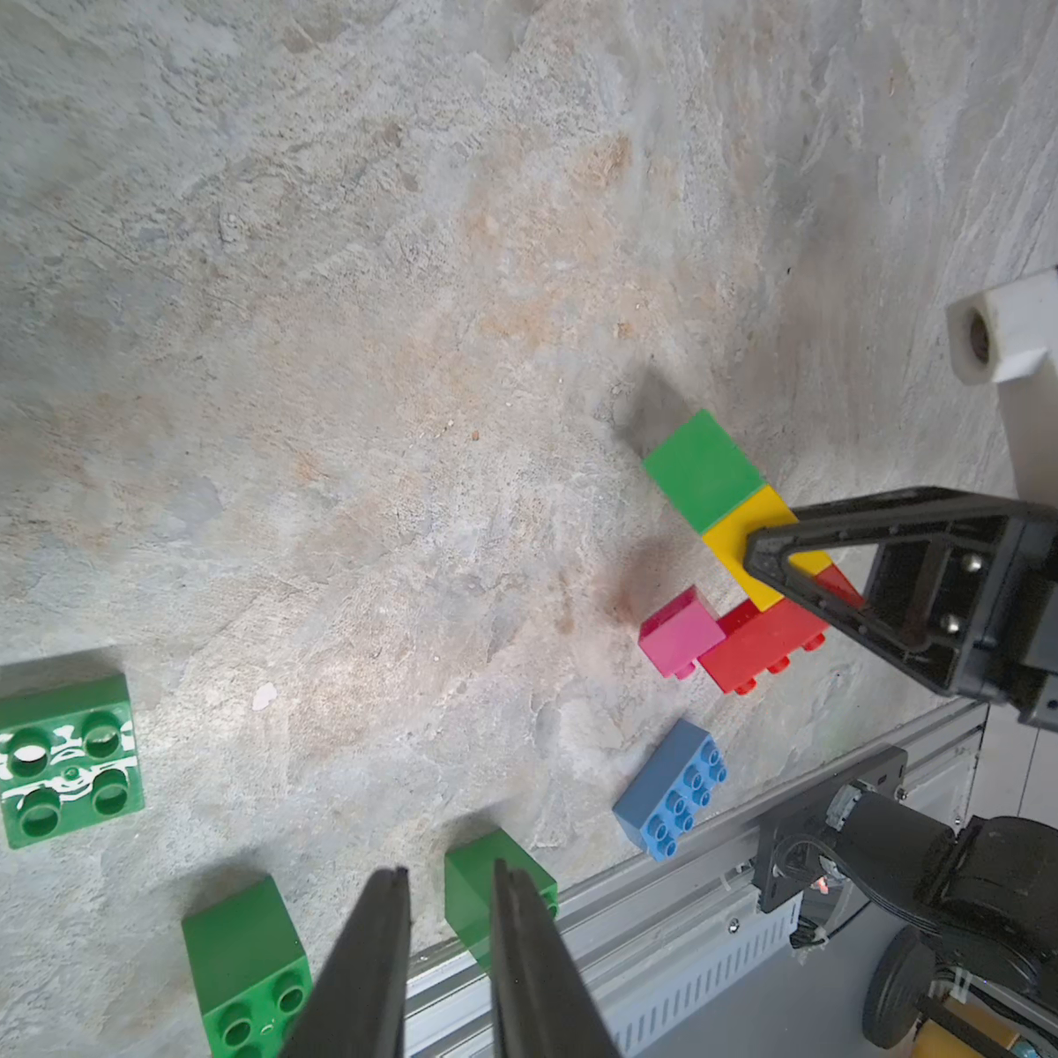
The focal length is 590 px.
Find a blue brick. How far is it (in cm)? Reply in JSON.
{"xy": [656, 809], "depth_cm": 30.6}
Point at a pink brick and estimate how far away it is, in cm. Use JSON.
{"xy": [680, 633], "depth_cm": 26.2}
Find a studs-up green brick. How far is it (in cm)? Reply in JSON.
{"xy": [62, 736], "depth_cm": 15.5}
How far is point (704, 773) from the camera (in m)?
0.322
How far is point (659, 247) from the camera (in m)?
0.254
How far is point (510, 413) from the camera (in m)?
0.228
